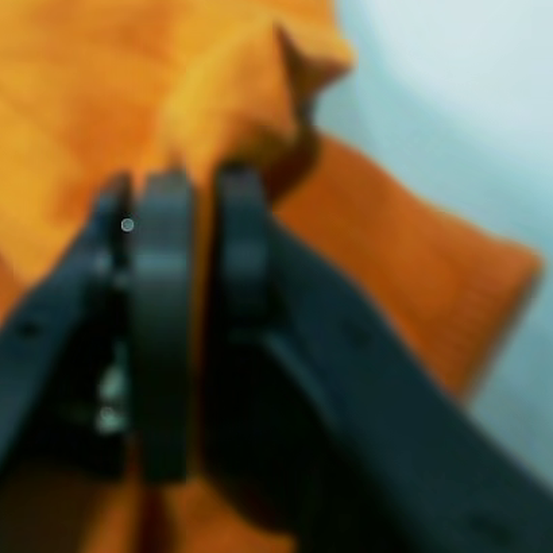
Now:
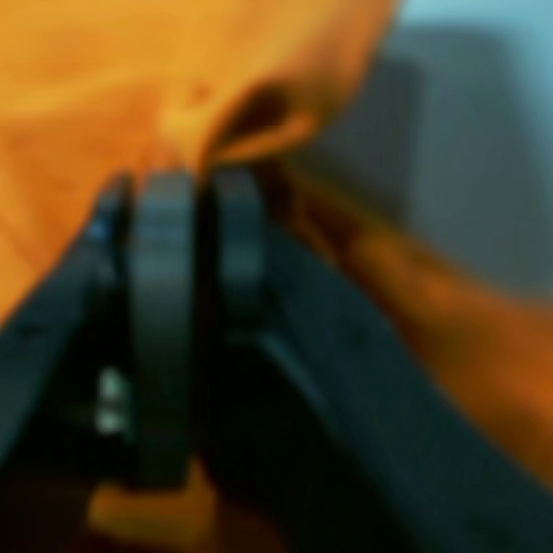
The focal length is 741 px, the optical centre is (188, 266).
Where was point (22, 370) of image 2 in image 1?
on the gripper
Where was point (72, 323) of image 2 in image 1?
on the gripper
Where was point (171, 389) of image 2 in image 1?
on the gripper
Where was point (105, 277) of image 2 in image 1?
on the gripper
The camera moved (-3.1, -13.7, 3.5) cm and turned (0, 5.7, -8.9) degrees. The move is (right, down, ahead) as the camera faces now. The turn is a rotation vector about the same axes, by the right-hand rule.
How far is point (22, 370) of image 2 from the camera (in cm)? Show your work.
Match in image 1: it moves with the camera, so can't triangulate
Depth by eye ≈ 7.7 cm
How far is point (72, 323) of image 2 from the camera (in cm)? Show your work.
Match in image 1: it moves with the camera, so can't triangulate
Depth by eye ≈ 8.4 cm
